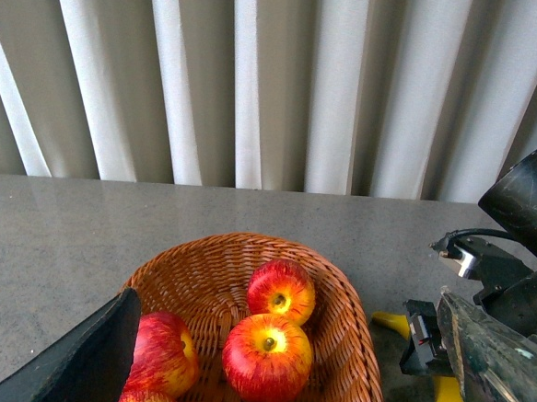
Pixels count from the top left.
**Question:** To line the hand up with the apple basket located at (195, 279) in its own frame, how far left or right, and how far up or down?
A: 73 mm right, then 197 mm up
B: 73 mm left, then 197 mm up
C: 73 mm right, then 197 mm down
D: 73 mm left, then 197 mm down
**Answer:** D

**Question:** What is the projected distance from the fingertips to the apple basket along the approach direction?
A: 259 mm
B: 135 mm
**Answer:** A

